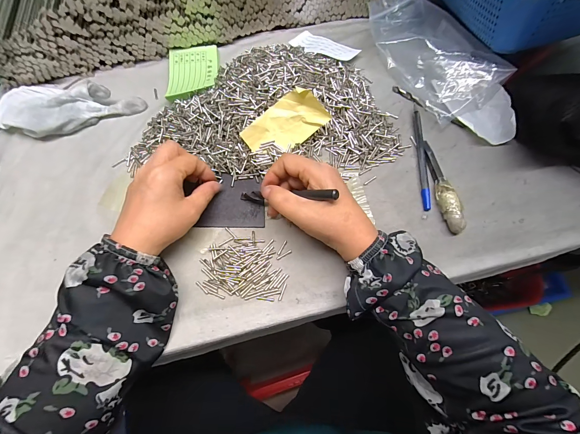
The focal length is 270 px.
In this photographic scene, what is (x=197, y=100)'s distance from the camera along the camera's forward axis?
1.063 feet

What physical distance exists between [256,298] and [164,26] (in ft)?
1.179

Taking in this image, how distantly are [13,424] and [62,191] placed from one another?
0.739 feet

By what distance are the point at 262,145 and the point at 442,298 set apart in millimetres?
239

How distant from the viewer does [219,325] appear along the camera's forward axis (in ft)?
0.850

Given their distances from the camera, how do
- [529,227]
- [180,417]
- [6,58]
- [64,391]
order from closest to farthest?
[64,391] → [529,227] → [6,58] → [180,417]

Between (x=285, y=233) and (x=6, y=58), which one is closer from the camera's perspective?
(x=285, y=233)

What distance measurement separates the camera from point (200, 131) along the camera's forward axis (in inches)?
12.67

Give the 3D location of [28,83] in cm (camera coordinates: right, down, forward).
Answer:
(-34.7, -17.8, 35.5)

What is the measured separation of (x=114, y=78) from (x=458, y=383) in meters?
0.527

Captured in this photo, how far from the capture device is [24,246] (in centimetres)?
29.0

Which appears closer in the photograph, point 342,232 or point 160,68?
point 342,232

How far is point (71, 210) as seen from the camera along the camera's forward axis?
0.303m

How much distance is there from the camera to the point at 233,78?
0.334 m

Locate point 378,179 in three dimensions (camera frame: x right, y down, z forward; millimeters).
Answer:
(103, -44, 311)

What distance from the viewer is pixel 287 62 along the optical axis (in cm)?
34.0

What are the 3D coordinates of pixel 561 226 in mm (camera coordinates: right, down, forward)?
(284, 10, 280)

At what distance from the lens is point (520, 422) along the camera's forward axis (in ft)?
0.590

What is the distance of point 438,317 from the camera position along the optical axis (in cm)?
20.9

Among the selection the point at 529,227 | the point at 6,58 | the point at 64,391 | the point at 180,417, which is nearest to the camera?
the point at 64,391

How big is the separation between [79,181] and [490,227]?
46.2cm

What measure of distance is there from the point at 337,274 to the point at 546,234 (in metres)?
0.223
